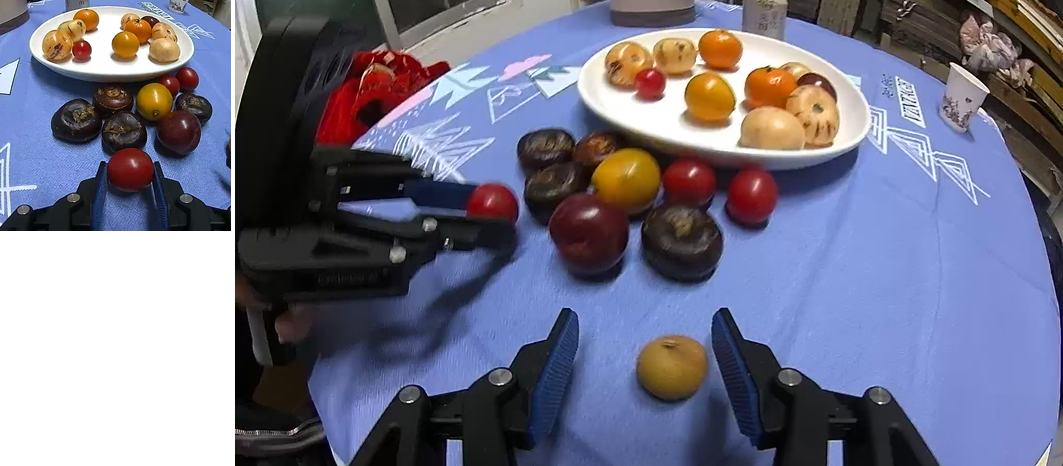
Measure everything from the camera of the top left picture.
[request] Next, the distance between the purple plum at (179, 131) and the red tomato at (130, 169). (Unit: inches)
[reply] 2.1 in
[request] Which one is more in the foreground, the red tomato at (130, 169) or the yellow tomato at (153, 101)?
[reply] the red tomato
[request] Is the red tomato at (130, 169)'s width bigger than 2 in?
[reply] nope
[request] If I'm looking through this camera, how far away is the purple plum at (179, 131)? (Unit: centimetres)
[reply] 13.2 cm
